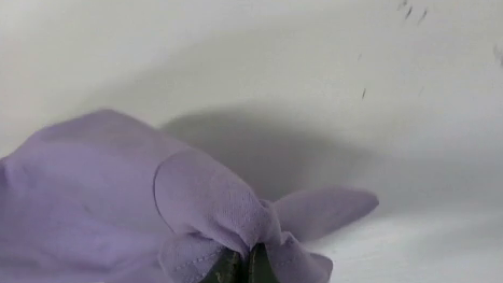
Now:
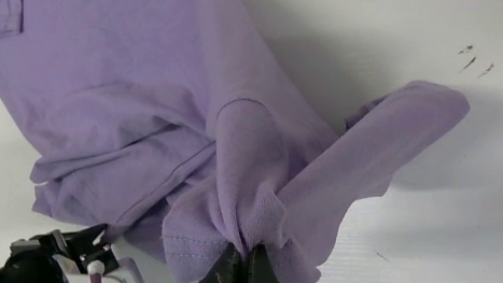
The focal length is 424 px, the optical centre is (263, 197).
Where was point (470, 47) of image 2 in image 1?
[404, 3]
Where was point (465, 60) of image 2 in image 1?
[404, 13]
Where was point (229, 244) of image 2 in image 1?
moved
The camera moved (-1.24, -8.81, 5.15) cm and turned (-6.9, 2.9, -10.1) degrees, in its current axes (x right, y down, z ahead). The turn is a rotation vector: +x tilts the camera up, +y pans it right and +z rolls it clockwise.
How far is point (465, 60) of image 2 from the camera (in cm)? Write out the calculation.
Match in image 1: (404, 13)
Lens distortion: small
Without the rotation = (404, 13) rotated by (6.9, -2.9, 10.1) degrees = (424, -19)
Parallax in y = -19 − 60 = -79 px
Pixels from centre = -19 − 197 = -216 px
Depth = (focal length × move down − pixels from centre × move ahead) / parallax = (424 × (-8.81) − (-216) × 5.15) / (-79) = (-3735.44 − (-1112.4)) / (-79) = -2623.04 / (-79) = 33.2 cm
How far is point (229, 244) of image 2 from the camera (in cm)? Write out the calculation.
Match in image 1: it moved, so can't triangulate
Depth by eye ≈ 14.2 cm
